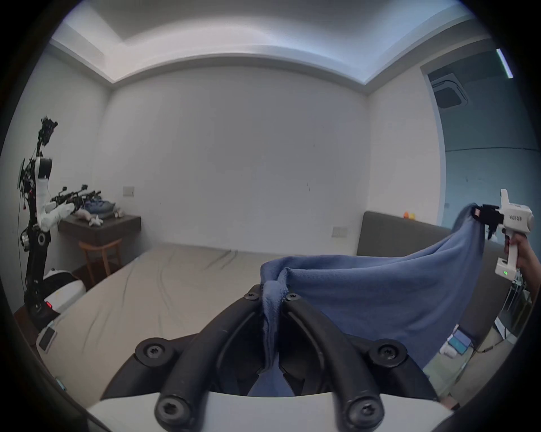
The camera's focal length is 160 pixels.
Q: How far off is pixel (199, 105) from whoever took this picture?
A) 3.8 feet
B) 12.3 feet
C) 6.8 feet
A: A
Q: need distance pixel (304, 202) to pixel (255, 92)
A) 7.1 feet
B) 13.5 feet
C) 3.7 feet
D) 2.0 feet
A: C
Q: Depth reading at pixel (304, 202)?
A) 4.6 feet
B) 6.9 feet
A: A
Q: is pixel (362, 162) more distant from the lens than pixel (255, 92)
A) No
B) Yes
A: B
